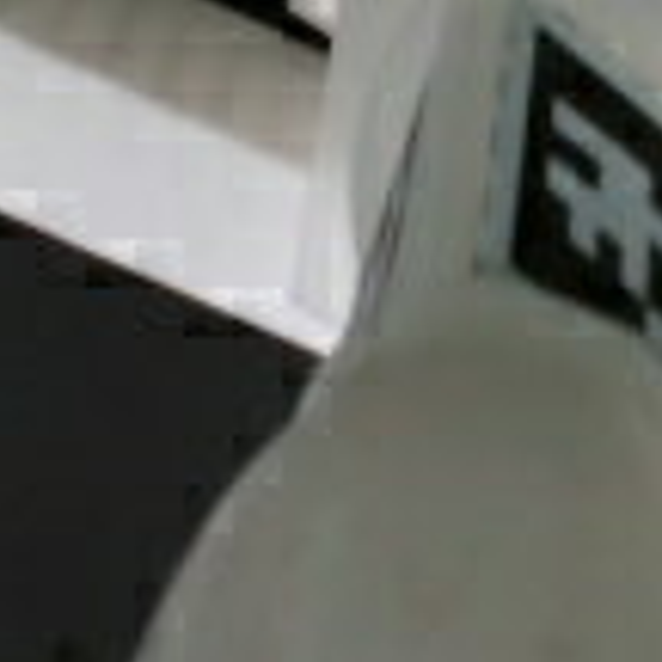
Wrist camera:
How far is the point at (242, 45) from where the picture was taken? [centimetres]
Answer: 18.8 centimetres
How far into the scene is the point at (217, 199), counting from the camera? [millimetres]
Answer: 172 millimetres
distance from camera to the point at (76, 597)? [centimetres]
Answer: 24.6 centimetres
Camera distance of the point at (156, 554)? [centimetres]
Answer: 23.9 centimetres
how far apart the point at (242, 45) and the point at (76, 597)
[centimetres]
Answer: 10.0 centimetres
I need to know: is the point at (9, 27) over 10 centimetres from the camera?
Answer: yes
